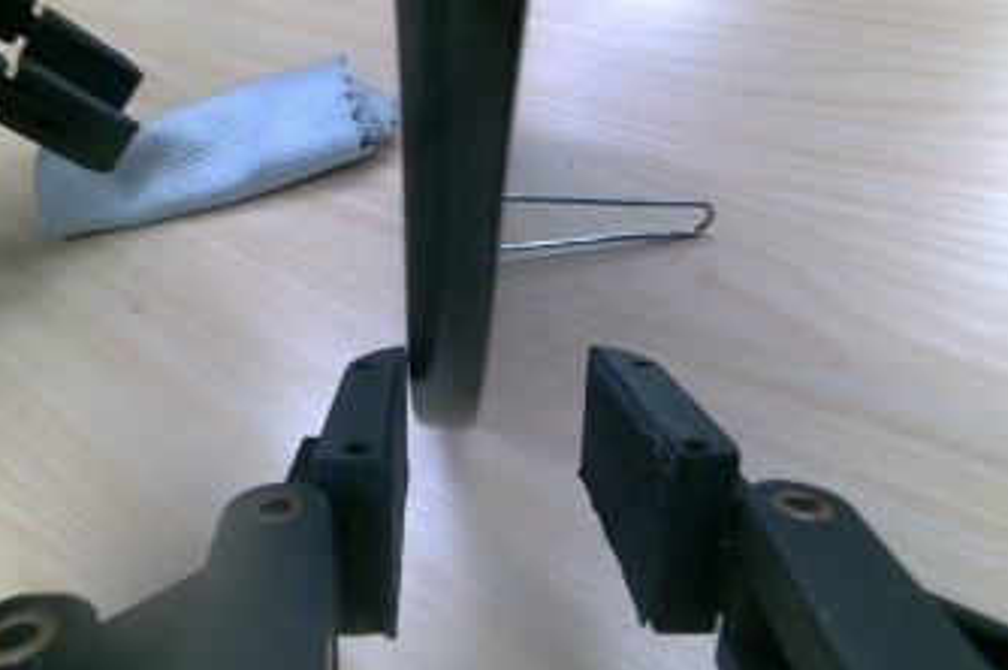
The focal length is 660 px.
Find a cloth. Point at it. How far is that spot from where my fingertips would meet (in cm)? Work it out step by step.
Where the fingertips would meet: at (491, 400), depth ≈ 11.2 cm
Cloth: at (252, 140), depth ≈ 25.0 cm
Forward = object depth - fingertip depth = 25.0 - 11.2 = 13.8 cm
Right of the fingertips ≈ -8.1 cm
Down from the fingertips ≈ -9.1 cm
Total distance = √(forward² + right² + down²) = √(13.8² + (-8.1)² + (-9.1)²) = 18.4 cm
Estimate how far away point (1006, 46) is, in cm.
23.2
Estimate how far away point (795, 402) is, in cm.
16.7
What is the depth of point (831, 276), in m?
0.188
